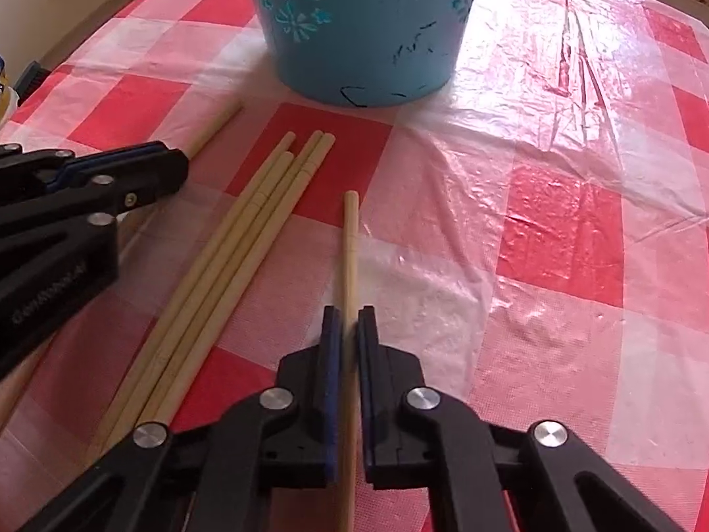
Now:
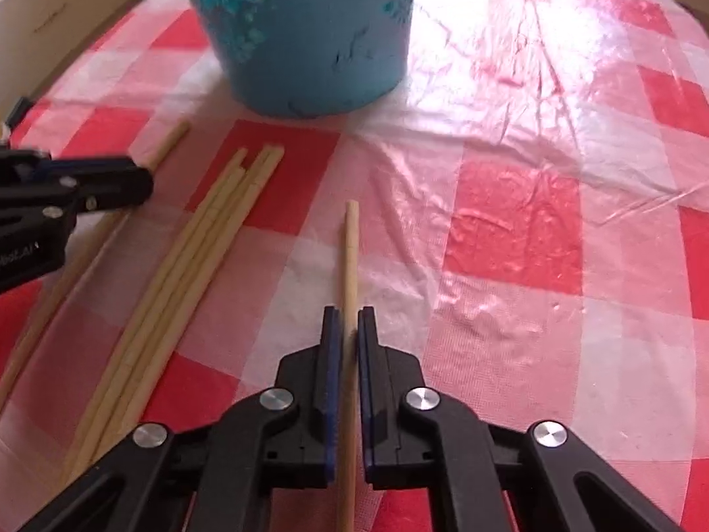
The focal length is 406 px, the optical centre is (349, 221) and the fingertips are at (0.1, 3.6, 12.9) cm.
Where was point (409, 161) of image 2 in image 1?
[462, 161]
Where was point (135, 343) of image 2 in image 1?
[170, 335]
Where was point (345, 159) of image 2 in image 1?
[398, 153]
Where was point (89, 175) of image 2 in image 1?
[122, 167]
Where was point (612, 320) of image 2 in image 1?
[648, 334]
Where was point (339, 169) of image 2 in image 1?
[391, 163]
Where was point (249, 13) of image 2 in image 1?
out of view
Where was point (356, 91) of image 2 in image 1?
[412, 84]
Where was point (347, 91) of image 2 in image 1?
[403, 83]
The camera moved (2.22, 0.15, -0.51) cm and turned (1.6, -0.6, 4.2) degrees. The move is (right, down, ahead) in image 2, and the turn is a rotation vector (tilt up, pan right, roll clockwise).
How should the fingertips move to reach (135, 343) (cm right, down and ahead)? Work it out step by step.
In image 1: (170, 335)
Lens distortion: too large to triangulate
Depth ≈ 13.0 cm
Right of the camera ≈ -7.9 cm
Down from the camera ≈ 4.5 cm
From the fingertips = (right, down, depth) − fingertips = (-7.9, 4.5, 13.0) − (0.1, 3.6, 12.9) = (-8.0, 0.9, 0.1) cm
Is that point where the fingertips would close? no
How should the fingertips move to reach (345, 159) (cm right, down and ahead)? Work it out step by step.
In image 1: (398, 153)
Lens distortion: small
Corrected for the turn = (398, 153) rotated by (-1.6, 0.6, -4.2) degrees = (397, 161)
Shift in x = 397 − 345 = 52 px
Pixels from centre = 397 − 349 = 48 px
Depth = (focal length × move right − pixels from centre × move ahead) ÷ shift = (406 × 2.22 − 48 × (-0.51)) ÷ 52 = (901.32 − (-24.48)) ÷ 52 = 925.8 ÷ 52 = 17.8 cm
Right of the camera = (x − centre x) × depth ÷ focal length = (345 − 349) × 17.8 ÷ 406 = -0.2 cm
Down from the camera = (y − centre y) × depth ÷ focal length = (159 − 221) × 17.8 ÷ 406 = -2.7 cm
From the fingertips = (right, down, depth) − fingertips = (-0.2, -2.7, 17.8) − (0.1, 3.6, 12.9) = (-0.3, -6.3, 4.9) cm
Is that point where the fingertips would close? no
